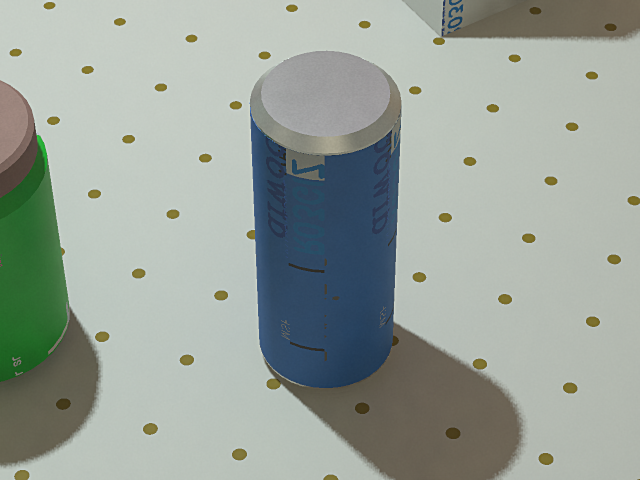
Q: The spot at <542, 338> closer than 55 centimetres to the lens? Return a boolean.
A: false
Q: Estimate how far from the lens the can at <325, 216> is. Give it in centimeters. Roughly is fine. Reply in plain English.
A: The distance between the lens and the can at <325, 216> is 66 centimetres.
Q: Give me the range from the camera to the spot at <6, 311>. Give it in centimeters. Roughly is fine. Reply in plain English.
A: The camera sees the spot at <6, 311> at a depth of 71 centimetres.
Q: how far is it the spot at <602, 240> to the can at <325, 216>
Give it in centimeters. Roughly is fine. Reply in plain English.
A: The spot at <602, 240> and the can at <325, 216> sit about 17 centimetres from each other.
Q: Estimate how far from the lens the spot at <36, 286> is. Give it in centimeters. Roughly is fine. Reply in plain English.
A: The spot at <36, 286> is at a depth of 71 centimetres.
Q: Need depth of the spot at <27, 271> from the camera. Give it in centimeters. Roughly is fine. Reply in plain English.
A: The estimated depth of the spot at <27, 271> from the camera is 70 centimetres.
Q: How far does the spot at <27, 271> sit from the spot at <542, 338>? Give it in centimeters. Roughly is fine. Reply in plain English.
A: The vector from the spot at <542, 338> to the spot at <27, 271> has a length of 21 centimetres.
